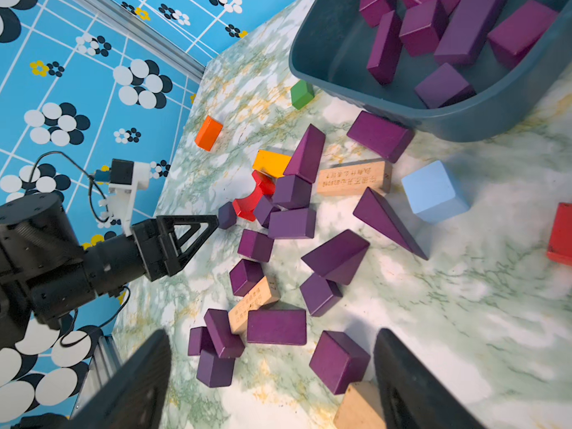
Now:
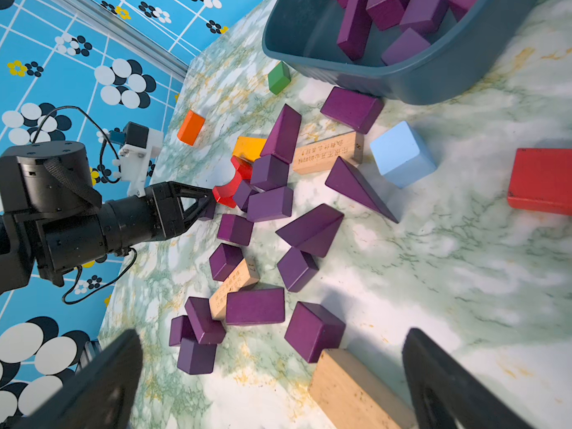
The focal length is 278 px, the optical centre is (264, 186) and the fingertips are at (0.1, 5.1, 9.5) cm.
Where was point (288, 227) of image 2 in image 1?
[313, 254]
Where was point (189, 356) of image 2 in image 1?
[209, 369]
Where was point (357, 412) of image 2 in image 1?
out of view
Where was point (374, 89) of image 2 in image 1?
[405, 121]
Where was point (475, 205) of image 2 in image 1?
[510, 252]
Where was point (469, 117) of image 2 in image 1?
[505, 159]
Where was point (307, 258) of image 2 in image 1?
[331, 286]
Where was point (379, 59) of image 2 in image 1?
[412, 90]
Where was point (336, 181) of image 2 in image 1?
[364, 213]
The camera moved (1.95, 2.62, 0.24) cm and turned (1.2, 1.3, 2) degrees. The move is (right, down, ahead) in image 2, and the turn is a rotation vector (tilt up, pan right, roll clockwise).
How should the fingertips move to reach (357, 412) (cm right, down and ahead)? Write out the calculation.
Same point in image 1: out of view, so can't triangulate
Estimated depth ≈ 16.1 cm
Right of the camera ≈ 5.4 cm
Down from the camera ≈ 12.3 cm
From the fingertips = (right, down, depth) − fingertips = (5.4, 12.3, 16.1) − (0.1, 5.1, 9.5) = (5.3, 7.2, 6.6) cm
Between the fingers? no
